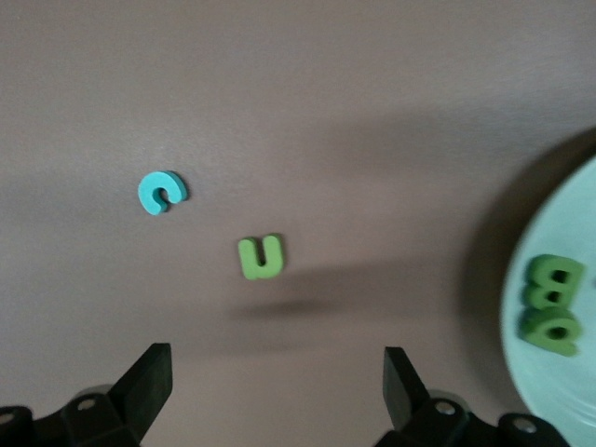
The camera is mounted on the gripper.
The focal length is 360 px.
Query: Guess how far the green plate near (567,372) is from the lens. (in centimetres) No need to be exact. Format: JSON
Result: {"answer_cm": 21}
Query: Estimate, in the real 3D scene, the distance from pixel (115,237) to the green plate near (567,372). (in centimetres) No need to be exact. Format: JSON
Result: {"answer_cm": 28}
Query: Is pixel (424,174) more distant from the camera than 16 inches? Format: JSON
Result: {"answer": false}
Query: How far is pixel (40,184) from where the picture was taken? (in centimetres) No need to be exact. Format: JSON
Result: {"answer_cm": 21}
